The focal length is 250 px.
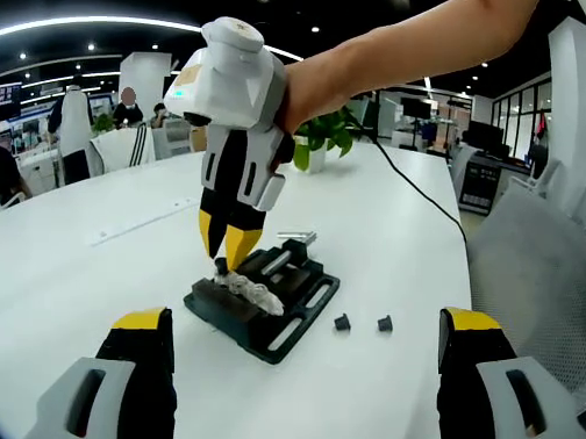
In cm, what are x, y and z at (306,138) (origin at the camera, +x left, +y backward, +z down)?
(-4.3, -77.4, -26.4)

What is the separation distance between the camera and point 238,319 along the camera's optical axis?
0.668 feet

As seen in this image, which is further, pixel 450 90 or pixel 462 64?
pixel 450 90

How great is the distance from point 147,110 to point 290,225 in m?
5.943

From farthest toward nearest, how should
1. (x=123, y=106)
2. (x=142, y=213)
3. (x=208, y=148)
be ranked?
(x=123, y=106) > (x=142, y=213) > (x=208, y=148)

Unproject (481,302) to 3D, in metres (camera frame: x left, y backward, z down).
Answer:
(-0.269, -0.262, 0.124)

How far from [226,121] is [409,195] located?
66.3 centimetres

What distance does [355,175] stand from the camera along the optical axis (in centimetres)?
85.8

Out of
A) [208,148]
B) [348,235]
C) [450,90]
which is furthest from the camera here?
[450,90]

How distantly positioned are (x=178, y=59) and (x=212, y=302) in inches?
267.52

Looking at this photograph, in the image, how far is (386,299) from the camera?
288mm

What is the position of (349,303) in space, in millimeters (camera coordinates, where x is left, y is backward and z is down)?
(-68, -284, 104)

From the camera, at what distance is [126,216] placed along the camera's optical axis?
18.61 inches

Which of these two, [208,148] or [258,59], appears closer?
[258,59]

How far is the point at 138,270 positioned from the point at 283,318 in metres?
0.232

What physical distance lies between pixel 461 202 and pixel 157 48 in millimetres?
6824

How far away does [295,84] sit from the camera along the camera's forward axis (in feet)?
0.593

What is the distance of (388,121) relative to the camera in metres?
5.059

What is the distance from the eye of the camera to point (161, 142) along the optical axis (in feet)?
3.543

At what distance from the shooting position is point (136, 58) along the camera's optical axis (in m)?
3.984

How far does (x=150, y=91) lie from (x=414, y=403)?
6.453 meters

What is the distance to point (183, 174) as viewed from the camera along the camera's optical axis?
2.639 ft
